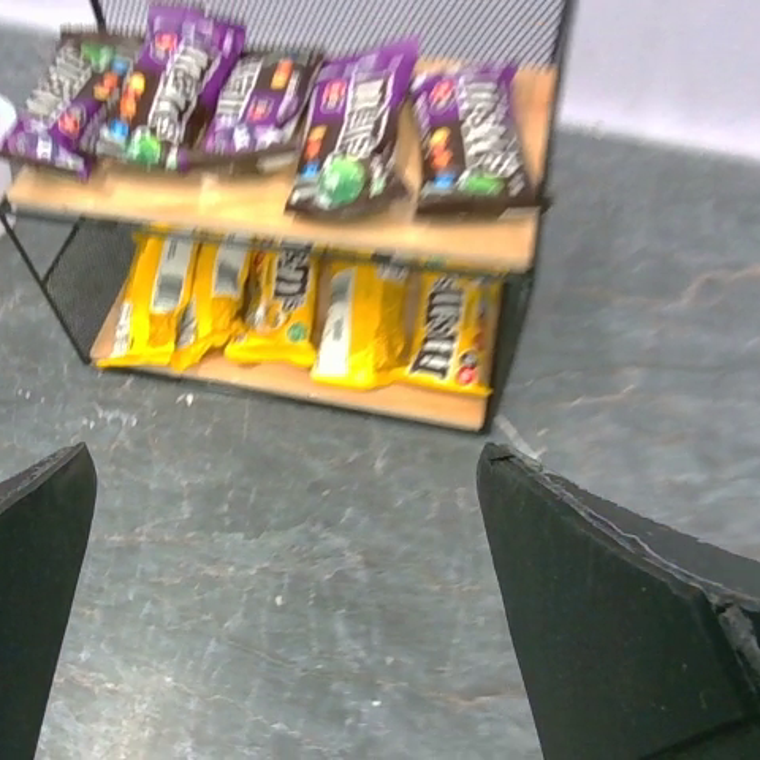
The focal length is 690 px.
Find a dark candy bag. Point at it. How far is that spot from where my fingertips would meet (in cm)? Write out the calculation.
Where the fingertips would meet: pixel (283, 459), depth ≈ 15.0 cm
Dark candy bag: pixel (474, 173), depth ≈ 32.4 cm
Forward = object depth - fingertip depth = 32.4 - 15.0 = 17.4 cm
Right of the fingertips ≈ 8.9 cm
Down from the fingertips ≈ -11.6 cm
Straight-line distance = √(forward² + right² + down²) = √(17.4² + 8.9² + (-11.6)²) = 22.7 cm
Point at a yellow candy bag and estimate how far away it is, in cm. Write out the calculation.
Position in the image: (361, 349)
Edges: (325, 318), (405, 332)
Apparent size = √((405 - 325)² + (332 - 318)²) = 81 px
Actual size ≈ 5.5 cm
Depth = focal length · actual size / apparent size = 690 · 5.5 / 81 = 46.9 cm
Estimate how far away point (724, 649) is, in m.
0.065
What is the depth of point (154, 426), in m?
0.485
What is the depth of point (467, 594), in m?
0.403
